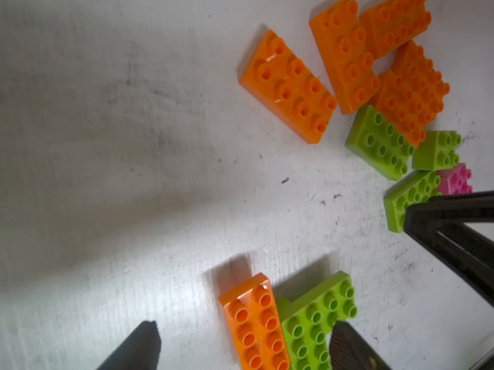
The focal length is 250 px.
Input: Claim one: the pink brick near (455, 176) sits left of the orange brick near (277, 78). Claim two: the pink brick near (455, 176) sits right of the orange brick near (277, 78). Which claim is false, the second claim or the first claim?
Output: the first claim
Input: If the image is split into two equal columns numbered 0 and 1 from the right, which holds the small green square brick near (416, 189), column 1 or column 0?
Output: column 0
Input: Suppose you list the objects from nearest to farthest relative to the camera. Is the small green square brick near (416, 189) listed earlier than the orange brick near (277, 78)?
Output: no
Input: Which horizontal direction in the camera image points from the small green square brick near (416, 189) toward the orange brick near (277, 78): left or right?
Output: left
Input: With pixel x growing to the right, is the pink brick near (455, 176)'s x-coordinate smaller or larger than the gripper's in the camera image?
Output: larger
